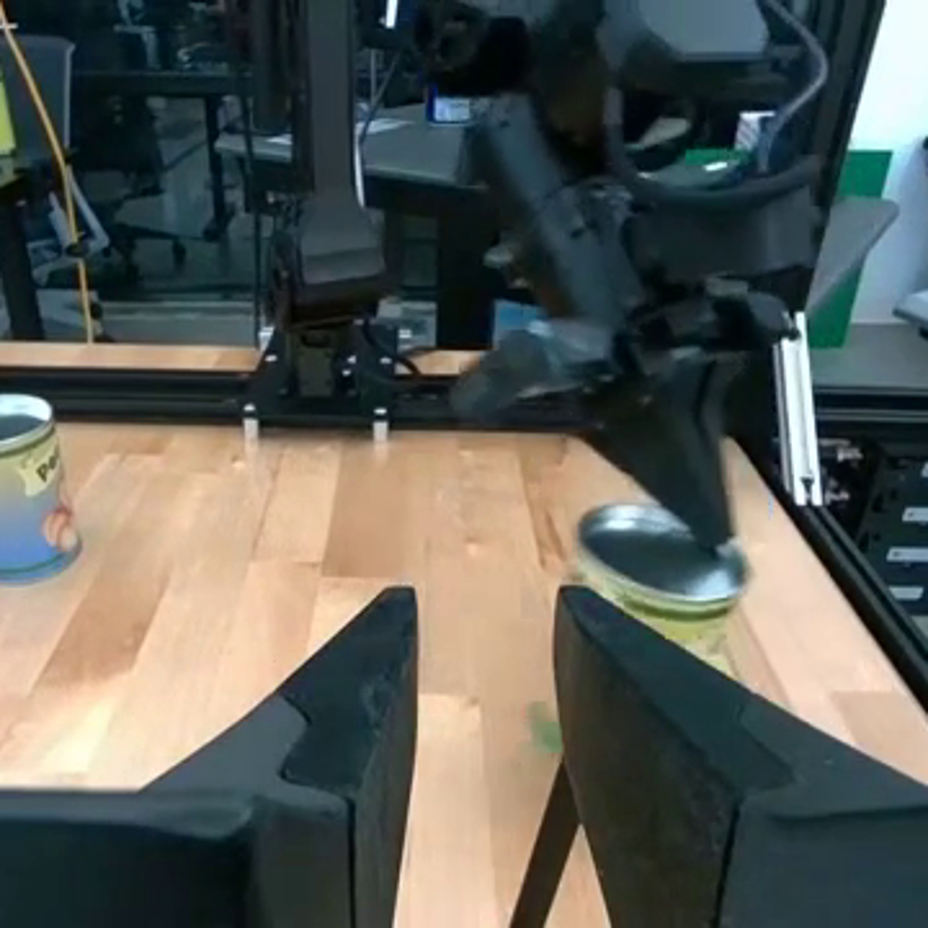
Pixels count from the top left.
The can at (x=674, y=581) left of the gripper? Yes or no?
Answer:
No.
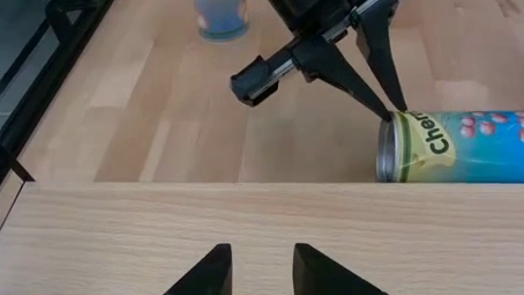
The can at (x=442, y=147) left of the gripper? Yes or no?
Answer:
No.
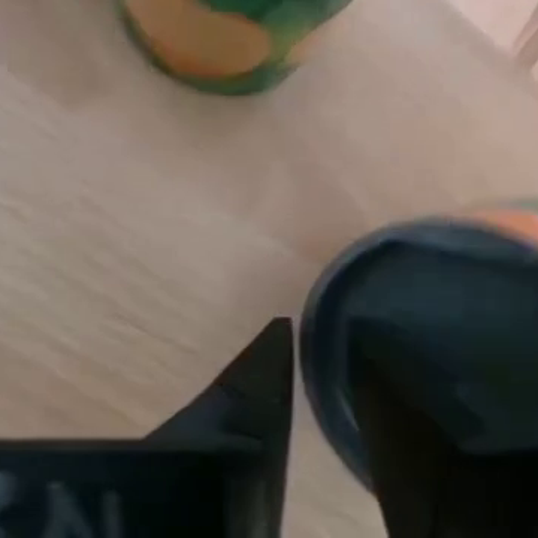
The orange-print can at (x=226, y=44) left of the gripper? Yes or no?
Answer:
Yes.
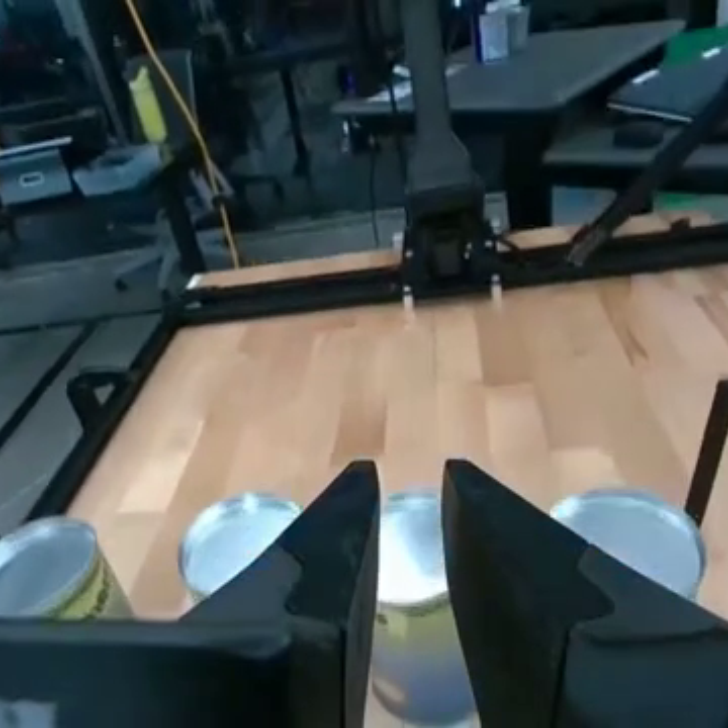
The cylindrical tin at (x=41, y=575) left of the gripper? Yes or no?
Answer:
Yes.
